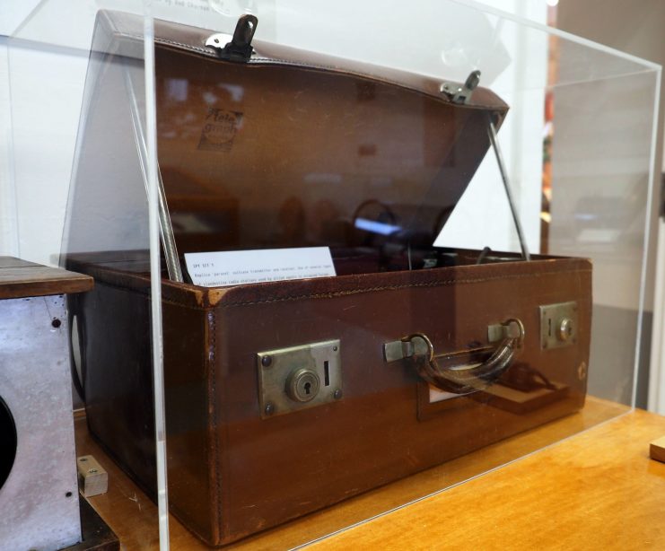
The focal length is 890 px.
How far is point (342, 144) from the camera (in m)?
0.779
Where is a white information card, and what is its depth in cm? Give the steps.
Location: (258, 265)
Opposite edges: (187, 268), (332, 261)
Size in the image = sqrt((332 - 187)^2 + (268 - 261)^2) = 145 px
True size ≈ 11.8 cm
Depth = focal length * true size / size in the image = 890 * 11.8 / 145 = 72.4 cm
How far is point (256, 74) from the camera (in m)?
0.672
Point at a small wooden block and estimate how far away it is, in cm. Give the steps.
Location: (91, 476)
Opposite edges: (83, 455), (97, 494)
Size in the image = sqrt((97 - 83)^2 + (494 - 455)^2) = 41 px
True size ≈ 2.8 cm
Depth = focal length * true size / size in the image = 890 * 2.8 / 41 = 60.8 cm
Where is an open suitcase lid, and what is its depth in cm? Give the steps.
Location: (271, 144)
Opposite edges: (81, 134), (483, 155)
Size in the image = sqrt((483 - 81)^2 + (155 - 134)^2) = 403 px
True size ≈ 33.1 cm
Depth = focal length * true size / size in the image = 890 * 33.1 / 403 = 73.1 cm
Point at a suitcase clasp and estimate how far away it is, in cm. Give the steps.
Location: (237, 40)
Opposite edges: (217, 55), (258, 21)
Size in the image = sqrt((258 - 217)^2 + (55 - 21)^2) = 53 px
True size ≈ 3.6 cm
Depth = focal length * true size / size in the image = 890 * 3.6 / 53 = 60.5 cm
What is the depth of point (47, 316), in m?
0.516
